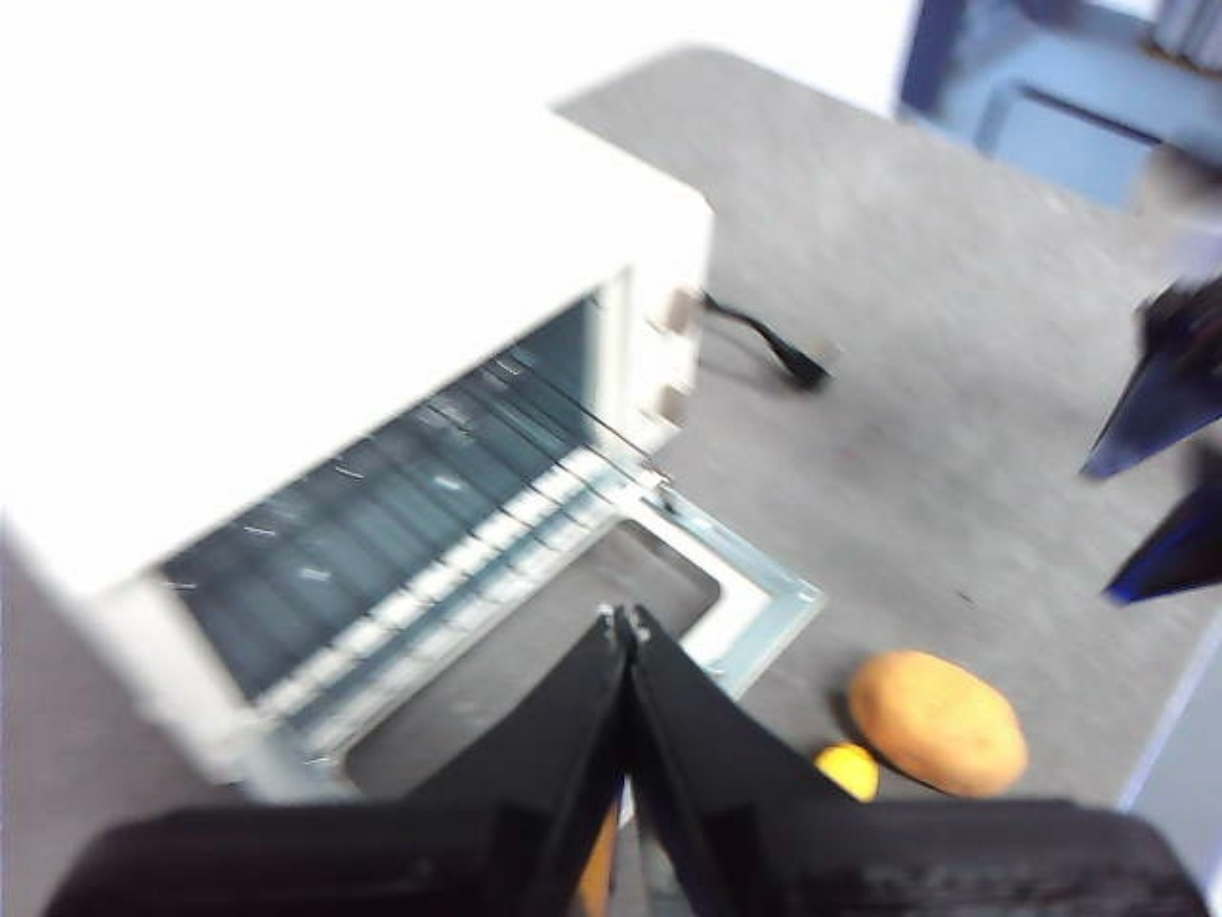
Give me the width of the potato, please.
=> 2.6 inches.
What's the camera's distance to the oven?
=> 16.9 inches.
